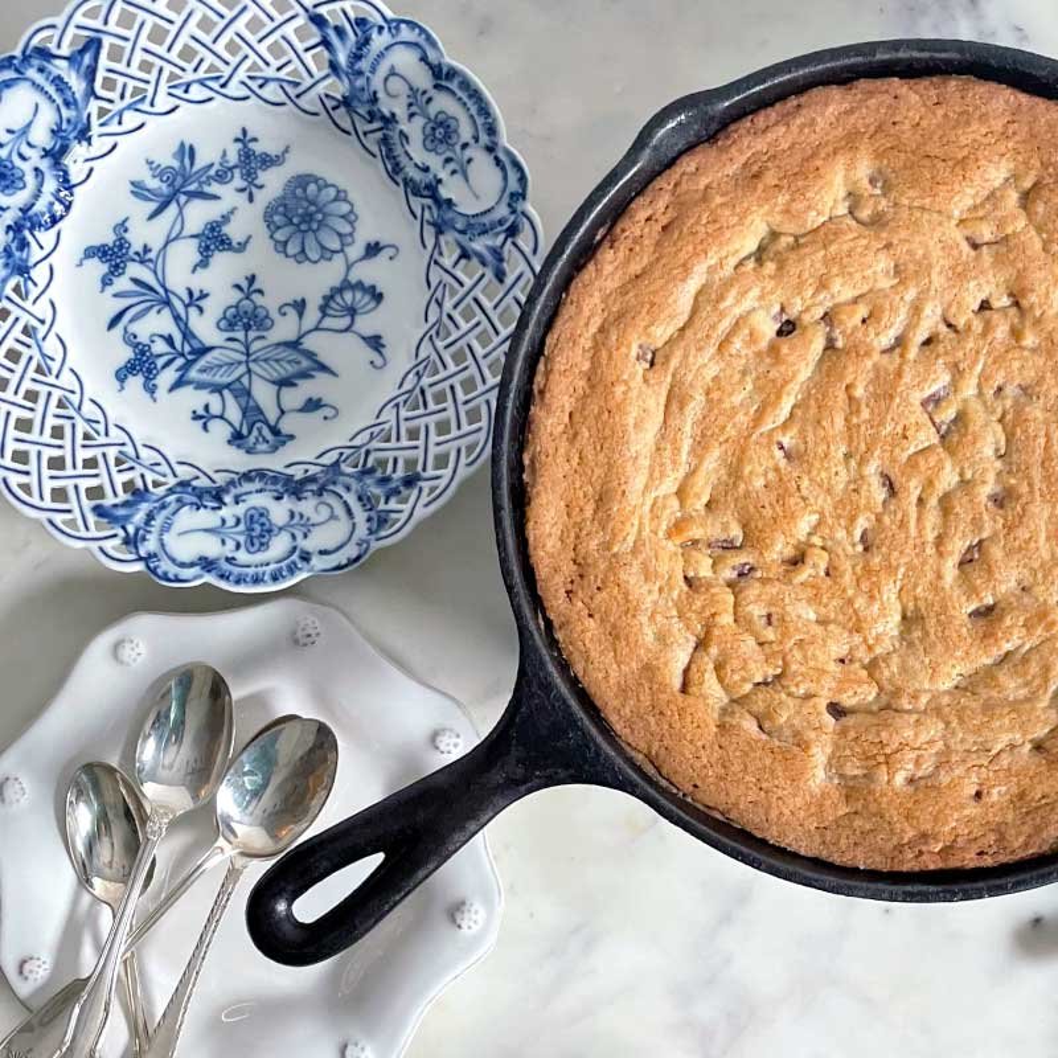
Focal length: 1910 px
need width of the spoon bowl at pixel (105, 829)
Approx. 28mm
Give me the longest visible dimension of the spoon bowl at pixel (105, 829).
Approx. 52mm
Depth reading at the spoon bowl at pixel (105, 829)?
Approx. 681mm
